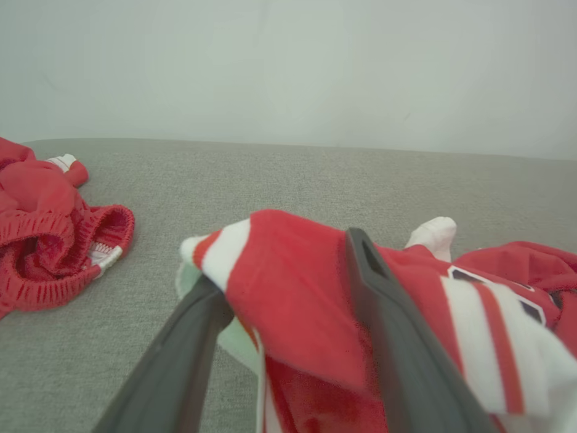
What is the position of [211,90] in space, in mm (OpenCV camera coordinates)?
(-122, -200, 481)

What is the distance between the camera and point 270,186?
293 millimetres

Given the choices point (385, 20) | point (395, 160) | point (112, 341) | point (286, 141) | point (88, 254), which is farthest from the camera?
point (286, 141)

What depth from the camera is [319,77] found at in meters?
0.488

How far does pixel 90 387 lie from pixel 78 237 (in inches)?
3.70

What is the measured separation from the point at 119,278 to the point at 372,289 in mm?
178

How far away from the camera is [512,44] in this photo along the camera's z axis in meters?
0.484

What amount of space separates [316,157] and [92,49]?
1.202ft

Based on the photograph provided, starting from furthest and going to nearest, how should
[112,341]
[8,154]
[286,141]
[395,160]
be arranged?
1. [286,141]
2. [395,160]
3. [8,154]
4. [112,341]

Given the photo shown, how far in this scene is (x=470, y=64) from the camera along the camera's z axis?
49.8cm

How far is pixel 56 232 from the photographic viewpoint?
0.167 metres

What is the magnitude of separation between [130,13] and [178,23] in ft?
0.210

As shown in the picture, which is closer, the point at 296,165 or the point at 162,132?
the point at 296,165

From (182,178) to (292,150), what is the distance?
0.141m

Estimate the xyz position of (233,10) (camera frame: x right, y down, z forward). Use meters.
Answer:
(-0.077, -0.289, 0.423)

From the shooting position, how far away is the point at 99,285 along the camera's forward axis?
190mm

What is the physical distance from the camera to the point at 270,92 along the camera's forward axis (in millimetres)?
493

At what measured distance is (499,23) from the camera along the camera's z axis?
46.4 cm

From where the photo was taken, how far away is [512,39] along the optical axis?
479 millimetres

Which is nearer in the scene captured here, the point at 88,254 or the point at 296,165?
the point at 88,254

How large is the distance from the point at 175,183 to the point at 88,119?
31.9 centimetres

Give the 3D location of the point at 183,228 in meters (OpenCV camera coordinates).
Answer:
(-0.084, 0.009, 0.237)

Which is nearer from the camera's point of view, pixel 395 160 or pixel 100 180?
pixel 100 180
